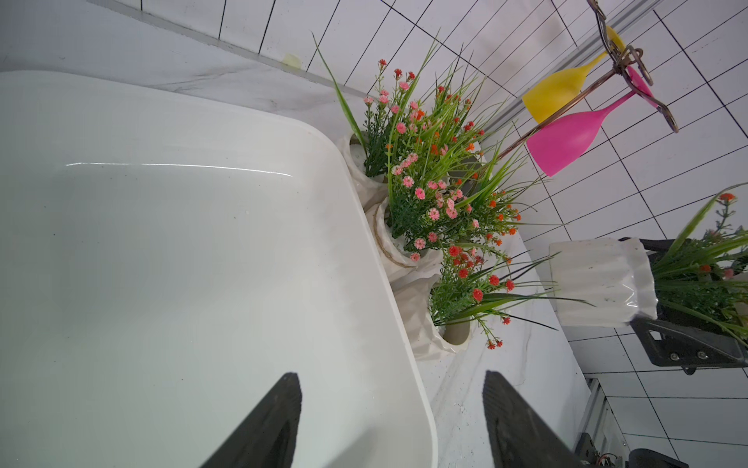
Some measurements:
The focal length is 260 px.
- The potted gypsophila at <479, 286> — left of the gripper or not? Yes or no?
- No.
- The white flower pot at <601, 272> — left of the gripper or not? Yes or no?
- No.
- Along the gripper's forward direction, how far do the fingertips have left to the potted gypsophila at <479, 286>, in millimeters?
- 139 millimeters.
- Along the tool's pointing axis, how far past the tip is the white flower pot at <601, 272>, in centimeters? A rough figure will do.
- 15 centimeters.
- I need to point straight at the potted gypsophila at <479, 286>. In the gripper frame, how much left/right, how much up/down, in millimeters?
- 89 millimeters to the right, 65 millimeters down.
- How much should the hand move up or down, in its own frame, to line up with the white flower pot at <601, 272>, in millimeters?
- 60 millimeters down.
